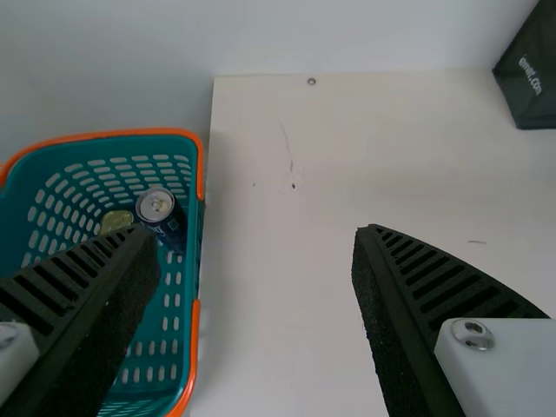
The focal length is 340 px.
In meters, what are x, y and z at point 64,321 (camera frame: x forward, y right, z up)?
(0.074, -0.047, -0.026)

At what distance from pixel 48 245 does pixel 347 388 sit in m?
0.455

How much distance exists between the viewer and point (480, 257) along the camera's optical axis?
43.9 cm

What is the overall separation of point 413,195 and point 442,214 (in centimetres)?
4.5

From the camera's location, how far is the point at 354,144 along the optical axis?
52.1cm

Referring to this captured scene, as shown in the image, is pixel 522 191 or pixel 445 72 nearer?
pixel 522 191

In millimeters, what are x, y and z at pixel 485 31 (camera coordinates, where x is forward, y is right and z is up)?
(528, 326, 270)

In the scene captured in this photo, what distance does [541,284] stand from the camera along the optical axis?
1.384 feet

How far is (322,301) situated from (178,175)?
0.309 metres

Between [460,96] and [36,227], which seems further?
[460,96]

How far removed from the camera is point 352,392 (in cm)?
37.6

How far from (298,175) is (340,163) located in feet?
0.219

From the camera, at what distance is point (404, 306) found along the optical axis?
82 mm

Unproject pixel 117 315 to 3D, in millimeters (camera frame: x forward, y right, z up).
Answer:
(88, -42, -29)

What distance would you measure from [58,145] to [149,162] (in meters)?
0.127

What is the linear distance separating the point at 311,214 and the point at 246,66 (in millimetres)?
283

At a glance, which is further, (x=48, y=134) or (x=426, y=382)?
(x=48, y=134)

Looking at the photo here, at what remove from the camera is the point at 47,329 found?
73 mm

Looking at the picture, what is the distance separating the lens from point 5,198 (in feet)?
1.408

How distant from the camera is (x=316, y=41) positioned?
533mm

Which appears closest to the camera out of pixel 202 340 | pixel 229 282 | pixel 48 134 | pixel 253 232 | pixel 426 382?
pixel 426 382

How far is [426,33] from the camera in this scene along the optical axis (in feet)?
1.725

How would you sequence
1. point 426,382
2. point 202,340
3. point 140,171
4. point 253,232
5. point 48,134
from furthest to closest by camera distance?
point 48,134
point 140,171
point 253,232
point 202,340
point 426,382
